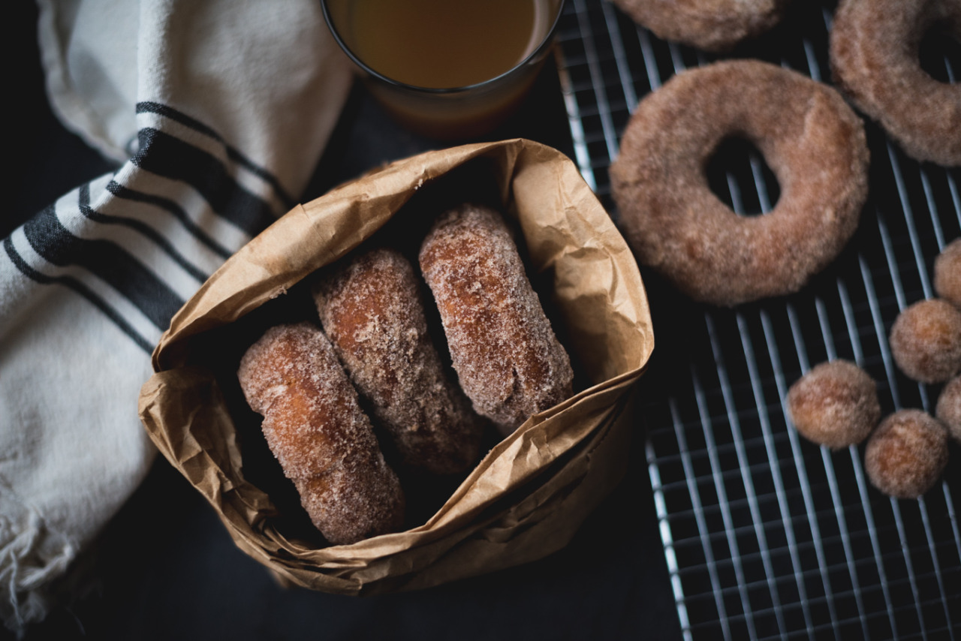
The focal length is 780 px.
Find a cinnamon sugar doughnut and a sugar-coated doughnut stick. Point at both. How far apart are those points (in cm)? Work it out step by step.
Cinnamon sugar doughnut: pixel (699, 215), depth ≈ 27.2 cm
Sugar-coated doughnut stick: pixel (493, 317), depth ≈ 22.7 cm
Gap in the image plane ≈ 8.1 cm
Depth gap = 27.2 - 22.7 = 4.5 cm
Distance = √(gap in the image plane² + depth gap²) = √(8.1² + 4.5²) = 9.3 cm
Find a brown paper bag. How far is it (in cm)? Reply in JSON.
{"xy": [512, 470], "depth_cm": 23.0}
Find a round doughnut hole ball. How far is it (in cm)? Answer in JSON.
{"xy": [834, 404], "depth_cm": 26.7}
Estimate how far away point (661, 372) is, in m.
0.290
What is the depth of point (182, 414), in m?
0.241
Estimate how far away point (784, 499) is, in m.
0.287
